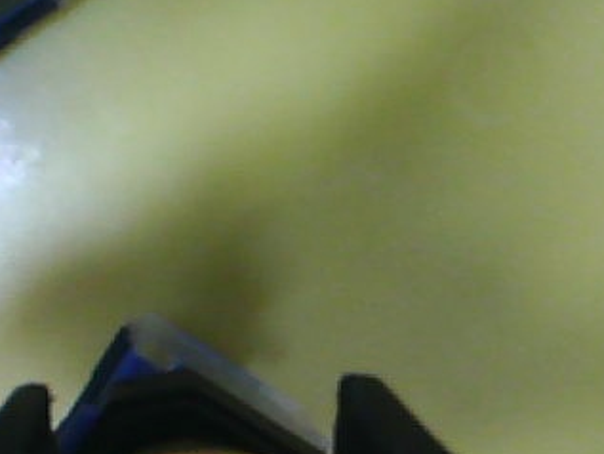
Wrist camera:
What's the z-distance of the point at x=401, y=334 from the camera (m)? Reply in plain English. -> The camera sees the point at x=401, y=334 at a depth of 0.171 m.
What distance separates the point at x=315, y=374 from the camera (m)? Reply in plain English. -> The z-distance from the camera to the point at x=315, y=374 is 0.170 m.
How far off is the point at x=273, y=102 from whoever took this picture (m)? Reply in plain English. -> From the lens, the point at x=273, y=102 is about 0.162 m away.
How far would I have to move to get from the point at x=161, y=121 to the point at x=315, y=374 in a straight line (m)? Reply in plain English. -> The segment joining the point at x=161, y=121 and the point at x=315, y=374 has a length of 0.053 m.
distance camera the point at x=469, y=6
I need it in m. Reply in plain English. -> The point at x=469, y=6 sits 0.166 m from the camera.
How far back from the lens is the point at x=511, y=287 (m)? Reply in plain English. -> From the viewpoint of this photo, the point at x=511, y=287 is 0.174 m away.
